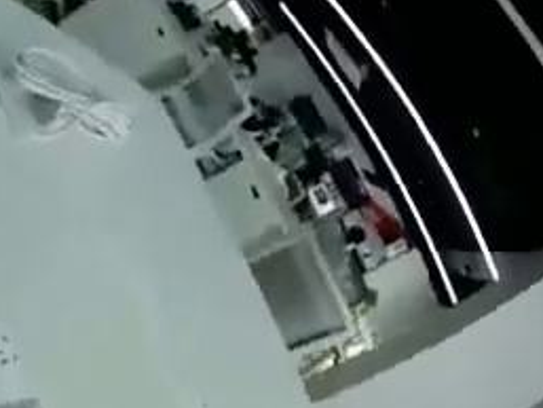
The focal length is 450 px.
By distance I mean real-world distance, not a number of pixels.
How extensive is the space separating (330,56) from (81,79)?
15.610 feet

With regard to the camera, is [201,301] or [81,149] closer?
[81,149]

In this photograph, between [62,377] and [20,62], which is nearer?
[62,377]

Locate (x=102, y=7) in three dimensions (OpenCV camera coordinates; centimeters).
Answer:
(-102.2, -134.1, 263.6)

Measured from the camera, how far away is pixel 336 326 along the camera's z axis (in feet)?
5.067

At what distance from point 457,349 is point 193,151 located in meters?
1.940

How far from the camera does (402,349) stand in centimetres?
267.5

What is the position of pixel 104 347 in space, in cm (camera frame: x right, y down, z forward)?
(-15.1, 13.4, 38.0)

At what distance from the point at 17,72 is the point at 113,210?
0.213 metres

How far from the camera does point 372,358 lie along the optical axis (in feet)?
9.155

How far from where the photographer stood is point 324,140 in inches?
207.42

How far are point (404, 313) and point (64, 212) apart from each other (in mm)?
5003

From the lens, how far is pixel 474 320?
2.494 metres

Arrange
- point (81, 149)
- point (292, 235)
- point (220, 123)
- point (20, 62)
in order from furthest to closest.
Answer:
point (220, 123), point (292, 235), point (81, 149), point (20, 62)

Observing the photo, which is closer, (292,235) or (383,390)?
(292,235)

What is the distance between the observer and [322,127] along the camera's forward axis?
527.2 cm

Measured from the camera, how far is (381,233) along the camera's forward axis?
5207 millimetres

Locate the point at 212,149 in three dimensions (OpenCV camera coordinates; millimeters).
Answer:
(-315, -299, 2421)

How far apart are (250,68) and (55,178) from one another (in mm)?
5145

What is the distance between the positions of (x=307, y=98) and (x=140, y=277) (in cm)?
498.8

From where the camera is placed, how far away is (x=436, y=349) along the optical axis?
248.6 centimetres

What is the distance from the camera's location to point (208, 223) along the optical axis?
0.978 metres

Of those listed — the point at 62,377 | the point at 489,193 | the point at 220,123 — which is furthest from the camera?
the point at 489,193
